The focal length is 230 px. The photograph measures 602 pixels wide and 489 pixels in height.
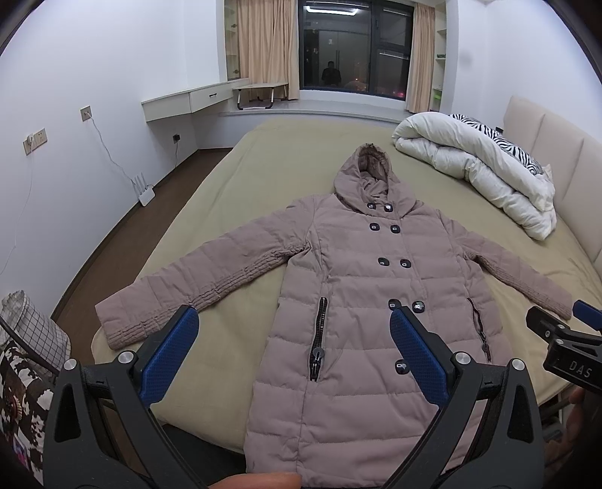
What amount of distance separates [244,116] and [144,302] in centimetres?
238.0

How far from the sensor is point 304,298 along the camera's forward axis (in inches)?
16.37

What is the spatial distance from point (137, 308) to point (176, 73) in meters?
2.316

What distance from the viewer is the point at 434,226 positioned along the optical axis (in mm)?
559

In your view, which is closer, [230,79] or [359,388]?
[359,388]

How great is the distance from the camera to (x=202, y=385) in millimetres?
304

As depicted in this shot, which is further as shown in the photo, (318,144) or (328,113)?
(328,113)

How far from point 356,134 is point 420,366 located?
1.407m

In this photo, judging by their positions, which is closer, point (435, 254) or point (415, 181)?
point (435, 254)

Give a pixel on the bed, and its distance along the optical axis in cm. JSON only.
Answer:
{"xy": [263, 161], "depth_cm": 93.3}

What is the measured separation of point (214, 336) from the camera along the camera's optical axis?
37.8 cm

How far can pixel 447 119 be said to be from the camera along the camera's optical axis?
84.4 centimetres

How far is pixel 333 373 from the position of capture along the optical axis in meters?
0.313

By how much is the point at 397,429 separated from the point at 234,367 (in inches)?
10.90

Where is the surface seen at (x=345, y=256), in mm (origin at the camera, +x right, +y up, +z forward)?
(103, -26, 484)

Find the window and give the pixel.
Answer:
(356, 45)

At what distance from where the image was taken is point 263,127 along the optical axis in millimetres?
1342

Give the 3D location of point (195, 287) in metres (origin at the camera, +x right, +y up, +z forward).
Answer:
(-0.211, -0.090, 0.445)

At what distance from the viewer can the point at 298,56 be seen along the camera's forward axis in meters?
2.273
